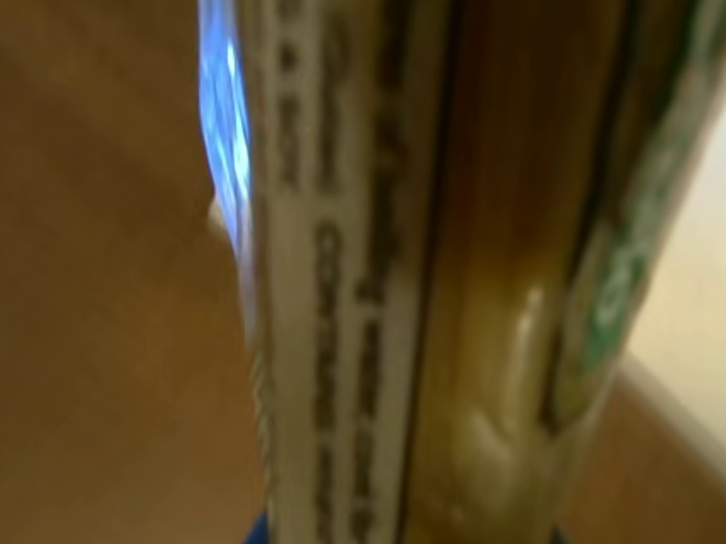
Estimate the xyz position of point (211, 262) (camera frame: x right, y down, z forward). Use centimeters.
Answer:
(-9.6, -0.6, 36.0)

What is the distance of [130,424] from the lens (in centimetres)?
32.3

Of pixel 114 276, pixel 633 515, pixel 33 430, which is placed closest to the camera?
pixel 33 430

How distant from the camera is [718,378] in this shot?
1.382 feet

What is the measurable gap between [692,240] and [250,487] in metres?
0.316

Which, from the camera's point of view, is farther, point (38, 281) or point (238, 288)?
point (238, 288)

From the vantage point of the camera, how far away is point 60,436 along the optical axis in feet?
1.013

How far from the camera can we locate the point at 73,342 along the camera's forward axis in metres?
0.321

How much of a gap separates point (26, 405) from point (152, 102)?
0.643 feet

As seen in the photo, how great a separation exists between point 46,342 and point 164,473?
3.86 inches

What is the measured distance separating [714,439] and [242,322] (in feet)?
1.458

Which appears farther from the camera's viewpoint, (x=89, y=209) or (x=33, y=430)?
(x=89, y=209)

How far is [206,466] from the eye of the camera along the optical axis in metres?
0.334

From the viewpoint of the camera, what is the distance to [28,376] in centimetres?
30.9

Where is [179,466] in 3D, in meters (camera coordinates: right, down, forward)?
(-0.106, 0.114, 0.329)

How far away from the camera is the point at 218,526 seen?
1.081ft

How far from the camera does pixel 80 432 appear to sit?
313 mm
